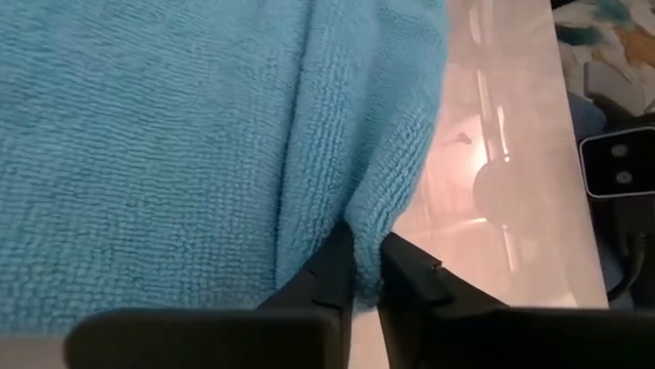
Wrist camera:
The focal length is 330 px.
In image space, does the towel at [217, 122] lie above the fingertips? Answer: yes
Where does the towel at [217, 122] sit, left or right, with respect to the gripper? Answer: left
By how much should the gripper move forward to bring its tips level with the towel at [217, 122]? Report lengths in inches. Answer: 0.8
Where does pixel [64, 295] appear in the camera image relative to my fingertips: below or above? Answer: below
